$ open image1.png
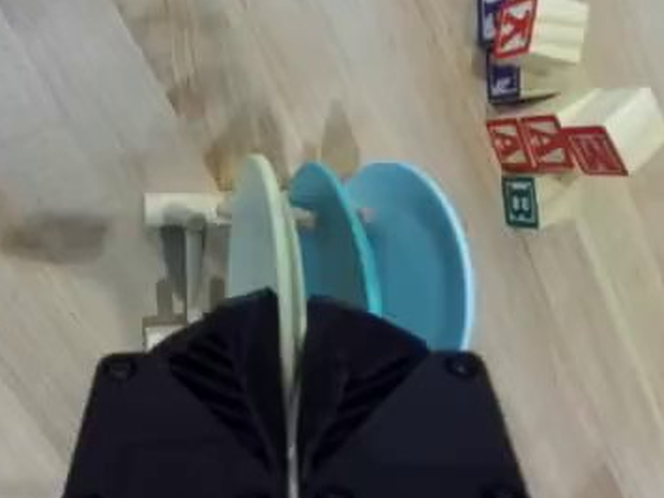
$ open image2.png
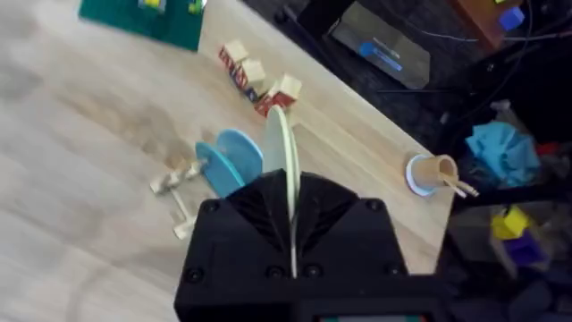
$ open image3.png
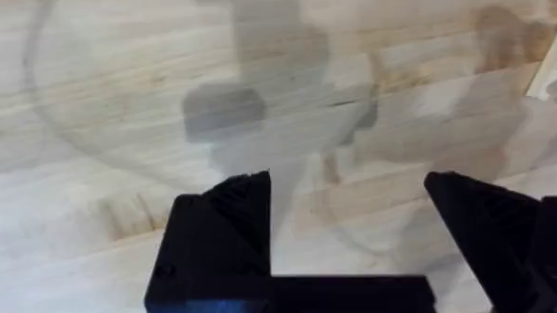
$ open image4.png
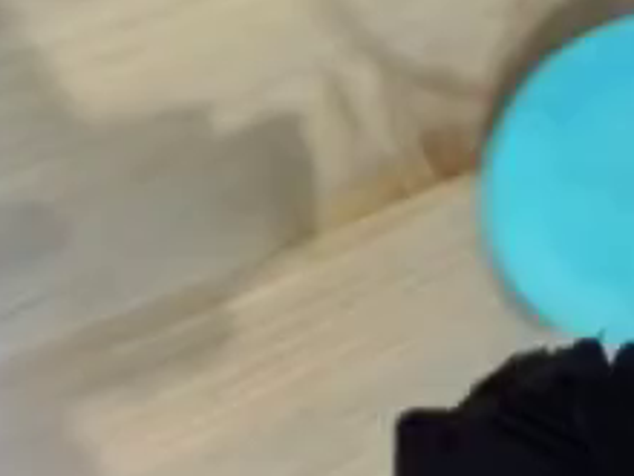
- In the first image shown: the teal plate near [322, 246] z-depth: 288 millimetres
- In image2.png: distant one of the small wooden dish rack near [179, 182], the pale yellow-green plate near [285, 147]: the small wooden dish rack
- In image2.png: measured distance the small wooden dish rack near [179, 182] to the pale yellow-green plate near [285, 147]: 291 millimetres
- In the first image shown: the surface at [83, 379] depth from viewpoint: 329 millimetres
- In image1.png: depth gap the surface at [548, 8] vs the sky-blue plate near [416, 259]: 45 millimetres
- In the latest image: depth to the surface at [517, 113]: 328 millimetres
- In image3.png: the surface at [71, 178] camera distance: 309 millimetres
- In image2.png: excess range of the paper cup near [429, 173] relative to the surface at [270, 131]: 385 millimetres
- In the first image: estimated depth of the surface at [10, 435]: 319 millimetres
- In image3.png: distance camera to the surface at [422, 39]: 345 millimetres
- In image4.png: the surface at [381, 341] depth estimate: 336 millimetres
